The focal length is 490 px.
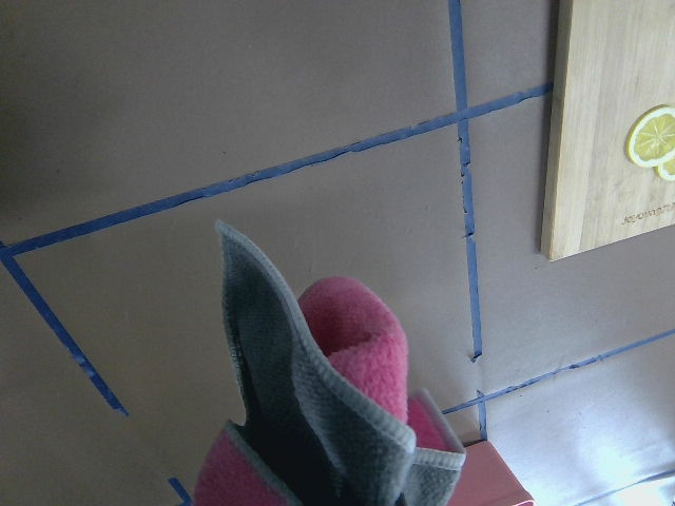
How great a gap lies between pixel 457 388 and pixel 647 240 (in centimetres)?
28.2

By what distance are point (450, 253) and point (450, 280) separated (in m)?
0.035

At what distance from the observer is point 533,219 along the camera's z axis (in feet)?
1.659

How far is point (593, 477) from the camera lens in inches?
33.09

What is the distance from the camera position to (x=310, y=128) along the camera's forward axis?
39.8cm

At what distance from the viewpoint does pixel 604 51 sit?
0.406 meters

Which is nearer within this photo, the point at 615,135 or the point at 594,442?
the point at 615,135

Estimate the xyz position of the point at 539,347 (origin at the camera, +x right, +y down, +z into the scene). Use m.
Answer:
(0.254, 0.115, 0.618)

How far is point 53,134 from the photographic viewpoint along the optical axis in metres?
0.354

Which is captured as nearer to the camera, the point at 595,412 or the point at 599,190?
the point at 599,190

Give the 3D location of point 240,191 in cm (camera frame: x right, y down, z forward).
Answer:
(-8.1, -5.4, 41.2)

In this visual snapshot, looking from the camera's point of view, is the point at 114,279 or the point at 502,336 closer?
the point at 114,279

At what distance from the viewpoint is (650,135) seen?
0.460 metres

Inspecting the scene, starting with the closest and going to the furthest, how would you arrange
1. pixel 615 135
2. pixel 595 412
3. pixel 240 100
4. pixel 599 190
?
pixel 240 100 → pixel 615 135 → pixel 599 190 → pixel 595 412

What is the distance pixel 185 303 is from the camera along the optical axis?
0.457m

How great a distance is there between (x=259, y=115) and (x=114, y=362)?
277 mm

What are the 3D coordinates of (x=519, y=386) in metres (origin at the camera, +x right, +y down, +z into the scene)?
(0.240, 0.173, 0.650)

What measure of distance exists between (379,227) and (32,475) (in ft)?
1.503

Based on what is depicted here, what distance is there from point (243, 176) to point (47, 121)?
0.471 feet

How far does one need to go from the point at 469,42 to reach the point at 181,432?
1.595ft

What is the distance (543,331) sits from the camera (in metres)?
0.603

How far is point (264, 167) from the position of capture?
40.6 centimetres

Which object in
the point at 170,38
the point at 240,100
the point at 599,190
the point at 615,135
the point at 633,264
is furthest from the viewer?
the point at 633,264
